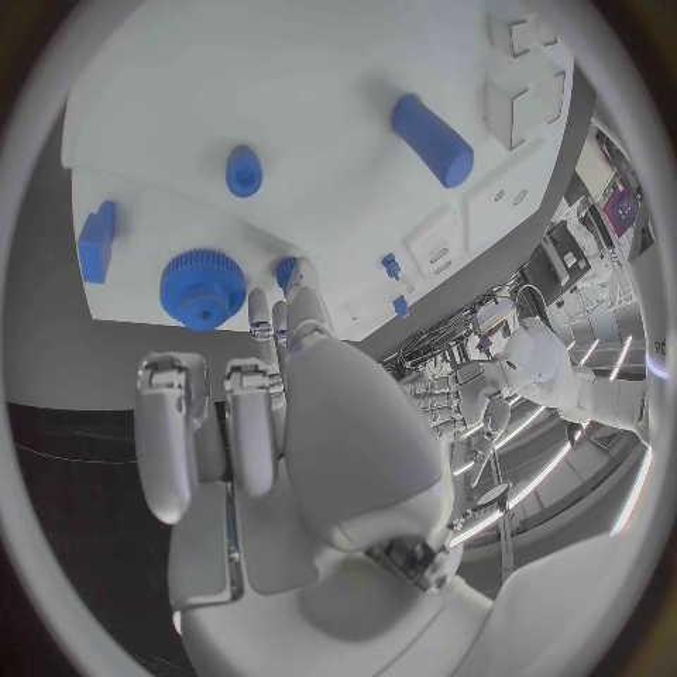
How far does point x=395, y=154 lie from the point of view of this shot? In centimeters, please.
About 8.1cm.
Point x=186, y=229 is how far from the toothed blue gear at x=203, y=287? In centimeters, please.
About 3.1cm.
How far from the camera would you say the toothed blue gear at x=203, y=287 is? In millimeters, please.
About 100mm.
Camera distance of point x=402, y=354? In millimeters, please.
About 699mm.
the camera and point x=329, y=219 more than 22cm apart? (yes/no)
No.
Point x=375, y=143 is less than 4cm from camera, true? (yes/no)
No.
